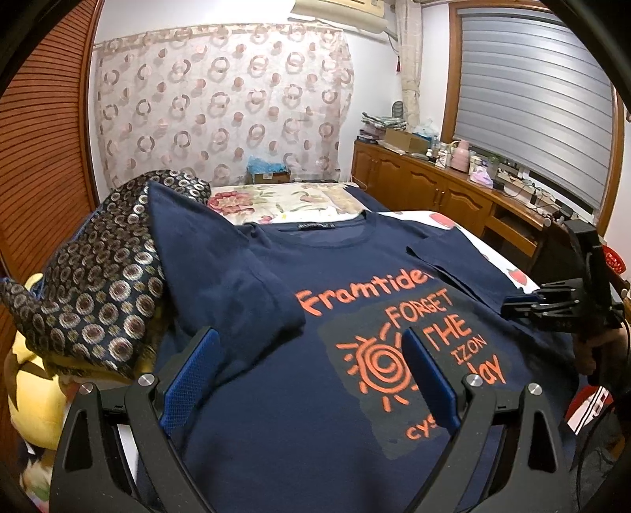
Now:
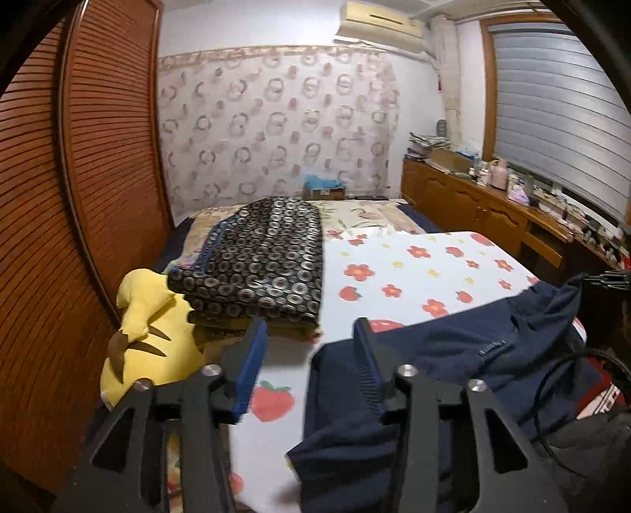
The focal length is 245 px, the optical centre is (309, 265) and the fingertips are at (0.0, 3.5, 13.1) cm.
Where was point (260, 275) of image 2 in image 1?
[79, 288]
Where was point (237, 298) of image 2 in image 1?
[33, 327]
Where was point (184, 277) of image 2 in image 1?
[5, 293]
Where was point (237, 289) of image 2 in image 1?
[32, 313]
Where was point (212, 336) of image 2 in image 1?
[50, 370]
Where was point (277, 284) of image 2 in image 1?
[80, 306]
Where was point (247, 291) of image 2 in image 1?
[38, 317]
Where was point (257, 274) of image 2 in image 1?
[78, 287]
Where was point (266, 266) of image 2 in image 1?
[88, 274]
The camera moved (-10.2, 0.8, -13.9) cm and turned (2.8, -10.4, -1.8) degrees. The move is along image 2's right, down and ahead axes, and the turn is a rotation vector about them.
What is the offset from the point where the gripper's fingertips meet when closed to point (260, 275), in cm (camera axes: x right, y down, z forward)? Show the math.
In image 1: (79, 288)
Lens distortion: too large to triangulate
Estimated depth ~ 30.1 cm
Right of the camera = (x - centre x) * depth / focal length = (260 - 309) * 30.1 / 245 = -6.0 cm
Down from the camera = (y - centre y) * depth / focal length = (275 - 265) * 30.1 / 245 = 1.2 cm
Offset = (right, down, depth) - fingertips = (-6.0, 1.2, 30.1) - (0.0, 3.5, 13.1) = (-6.0, -2.3, 17.0) cm
Is that point where the fingertips would close? no
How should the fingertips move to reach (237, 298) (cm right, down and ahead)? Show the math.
In image 1: (33, 327)
Lens distortion: too large to triangulate
Estimated depth ~ 25.1 cm
Right of the camera ~ -7.7 cm
Down from the camera ~ 3.5 cm
Offset = (right, down, depth) - fingertips = (-7.7, 3.5, 25.1) - (0.0, 3.5, 13.1) = (-7.7, 0.0, 12.0) cm
Is that point where the fingertips would close? no
